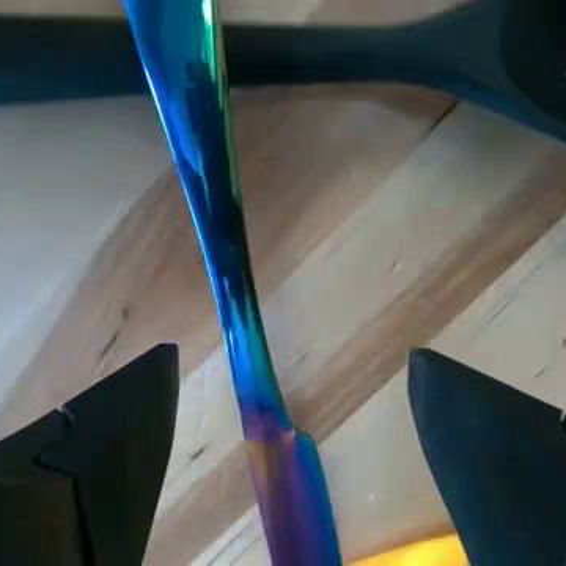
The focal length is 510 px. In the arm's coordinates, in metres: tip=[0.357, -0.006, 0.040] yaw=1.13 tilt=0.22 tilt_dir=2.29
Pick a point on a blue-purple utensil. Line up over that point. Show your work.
Blue-purple utensil: pixel (230, 299)
Going straight down, the gripper lands at: (274, 343)
Gap right in the image ≈ -0.012 m
Gap up in the image ≈ 0.013 m
Image right, in the arm's axes = (cos(yaw), sin(yaw)) = (cos(1.13), sin(1.13)) = (0.427, 0.904)
Image up, in the arm's axes = (-sin(yaw), cos(yaw)) = (-0.904, 0.427)
Move = gap right × image right + gap up × image up = -0.012 × (0.427, 0.904) + 0.013 × (-0.904, 0.427) = (-0.017, -0.005) m
New position = tip + move = (0.357, -0.006) + (-0.017, -0.005) = (0.340, -0.011) m
Distance to move = √((-0.017)² + (-0.005)²) = 0.018 m
Lined up already (within 0.02 m)? 0.018 < 0.02, so yes
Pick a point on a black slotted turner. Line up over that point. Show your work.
Black slotted turner: pixel (321, 55)
Going straight down, the gripper lands at: (274, 343)
Gap right in the image ≈ 0.008 m
Gap up in the image ≈ 0.068 m
Image right, in the arm's axes = (cos(yaw), sin(yaw)) = (cos(1.13), sin(1.13)) = (0.427, 0.904)
Image up, in the arm's axes = (-sin(yaw), cos(yaw)) = (-0.904, 0.427)
Move = gap right × image right + gap up × image up = 0.008 × (0.427, 0.904) + 0.068 × (-0.904, 0.427) = (-0.058, 0.036) m
New position = tip + move = (0.357, -0.006) + (-0.058, 0.036) = (0.299, 0.030) m
Distance to move = √((-0.058)² + 0.036²) = 0.068 m
Lined up already (within 0.02 m)? 0.068 ≥ 0.02, so no
